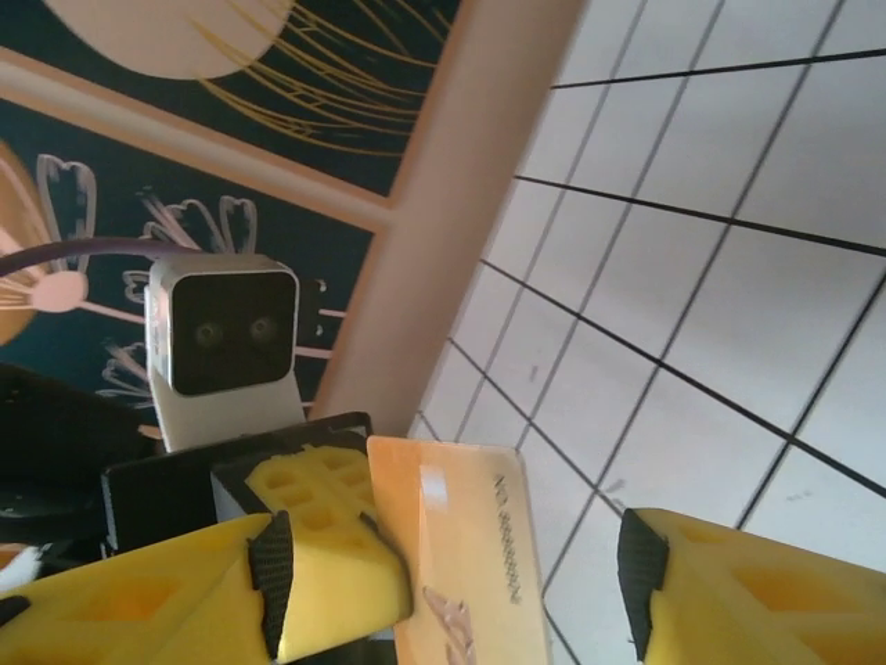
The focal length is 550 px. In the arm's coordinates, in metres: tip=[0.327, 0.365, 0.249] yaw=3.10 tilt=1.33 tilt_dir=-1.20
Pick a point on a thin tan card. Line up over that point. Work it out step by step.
Thin tan card: pixel (450, 499)
Spot straight below the gripper: (519, 550)
Offset right in the picture: about -0.015 m
Offset up in the picture: about 0.013 m
Picture right, in the arm's axes = (cos(yaw), sin(yaw)) = (cos(3.10), sin(3.10)) = (-0.999, 0.042)
Picture up, in the arm's axes = (-sin(yaw), cos(yaw)) = (-0.042, -0.999)
Move = offset right * picture right + offset up * picture up = -0.015 * (-0.999, 0.042) + 0.013 * (-0.042, -0.999) = (0.014, -0.014) m
New position = tip + move = (0.327, 0.365) + (0.014, -0.014) = (0.341, 0.351) m
Length of the move = sqrt(0.014^2 + (-0.014)^2) = 0.01980 m
Lined up before moving (within 0.02 m)? 0.01980 < 0.02, so yes
